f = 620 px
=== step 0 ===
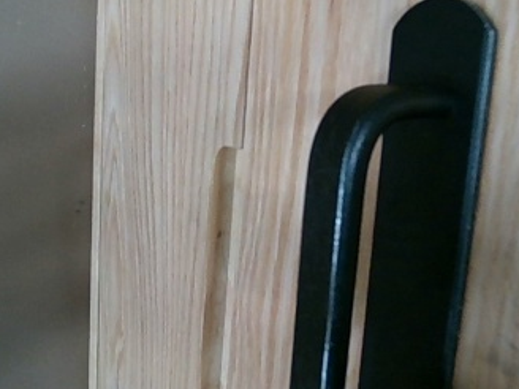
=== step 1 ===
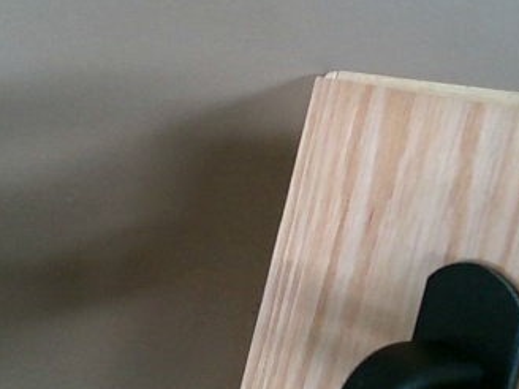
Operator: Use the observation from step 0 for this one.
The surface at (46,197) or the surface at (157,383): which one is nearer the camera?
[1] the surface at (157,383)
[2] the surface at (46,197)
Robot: [1]
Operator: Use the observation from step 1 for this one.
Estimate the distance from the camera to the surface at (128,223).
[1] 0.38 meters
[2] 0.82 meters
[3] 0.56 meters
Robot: [1]
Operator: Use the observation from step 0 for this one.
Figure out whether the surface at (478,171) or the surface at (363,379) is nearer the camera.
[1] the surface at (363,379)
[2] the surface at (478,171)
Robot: [2]
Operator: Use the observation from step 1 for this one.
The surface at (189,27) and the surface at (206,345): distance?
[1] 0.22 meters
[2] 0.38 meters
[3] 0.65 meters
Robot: [1]
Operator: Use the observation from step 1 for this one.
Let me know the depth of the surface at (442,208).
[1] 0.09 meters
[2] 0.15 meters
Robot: [2]
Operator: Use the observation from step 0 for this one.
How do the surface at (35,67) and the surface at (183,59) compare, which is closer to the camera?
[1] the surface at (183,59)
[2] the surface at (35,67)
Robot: [1]
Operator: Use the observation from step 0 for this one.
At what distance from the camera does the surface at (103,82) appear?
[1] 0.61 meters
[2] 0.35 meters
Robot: [2]
